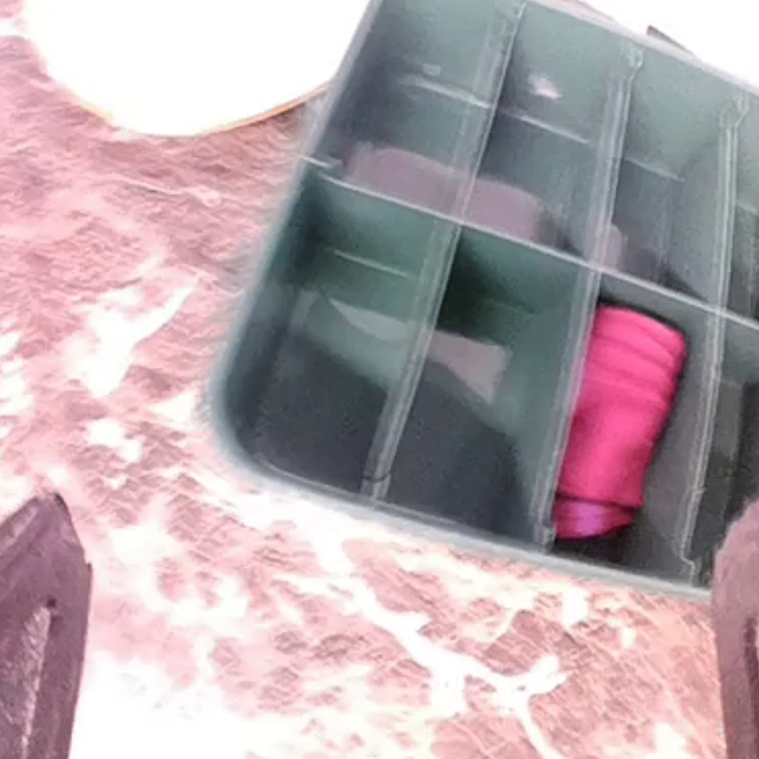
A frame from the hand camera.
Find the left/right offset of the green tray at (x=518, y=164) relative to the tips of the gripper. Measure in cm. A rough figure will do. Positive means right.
6
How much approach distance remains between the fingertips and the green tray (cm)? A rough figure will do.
29
